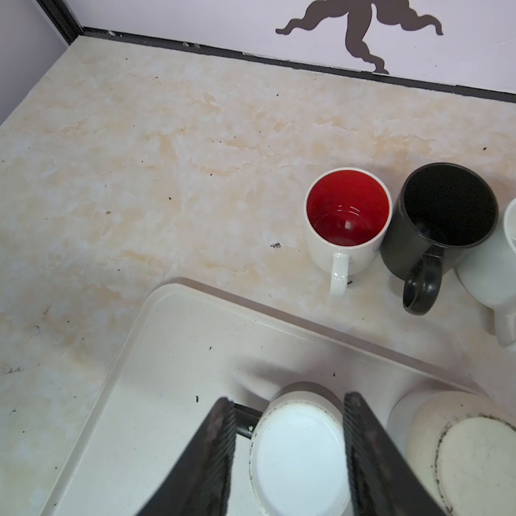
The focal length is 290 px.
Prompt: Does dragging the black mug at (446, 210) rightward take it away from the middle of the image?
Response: Yes

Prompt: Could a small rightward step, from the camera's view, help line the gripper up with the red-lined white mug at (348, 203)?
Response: Yes

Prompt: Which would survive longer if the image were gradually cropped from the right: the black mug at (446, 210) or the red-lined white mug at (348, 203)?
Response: The red-lined white mug

